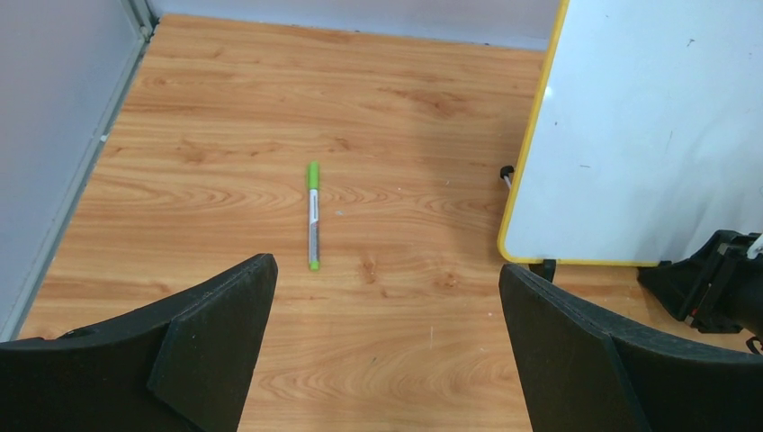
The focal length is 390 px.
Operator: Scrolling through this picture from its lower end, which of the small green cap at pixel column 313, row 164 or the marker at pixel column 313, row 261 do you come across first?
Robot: The marker
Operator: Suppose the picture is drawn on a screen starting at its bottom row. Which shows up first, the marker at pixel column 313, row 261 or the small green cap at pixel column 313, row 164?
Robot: The marker
